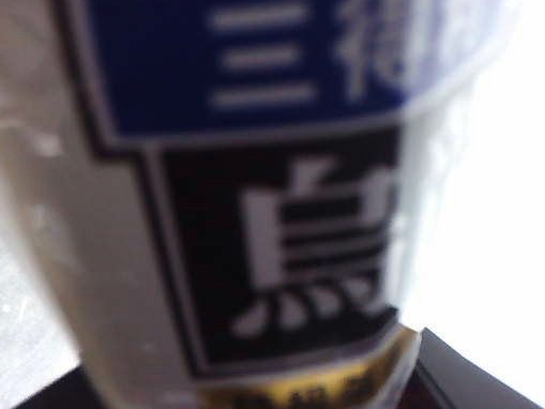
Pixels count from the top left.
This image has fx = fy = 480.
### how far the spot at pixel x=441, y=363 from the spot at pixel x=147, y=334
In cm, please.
5.0 cm.

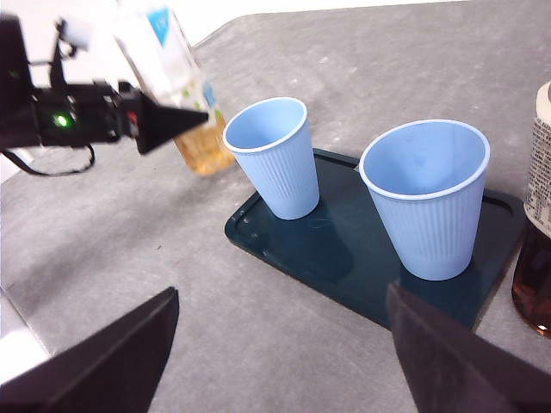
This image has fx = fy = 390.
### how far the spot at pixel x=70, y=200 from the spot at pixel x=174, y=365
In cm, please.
38.3 cm.

